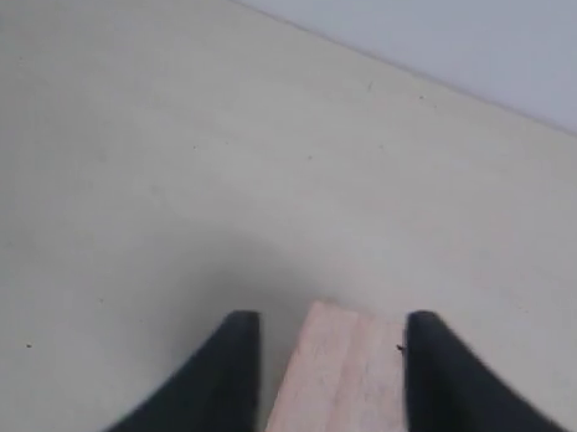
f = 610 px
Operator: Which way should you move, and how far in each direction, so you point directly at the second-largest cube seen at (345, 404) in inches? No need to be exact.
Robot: 0 inches to the right, 3 inches down
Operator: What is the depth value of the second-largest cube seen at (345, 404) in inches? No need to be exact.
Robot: 8 inches
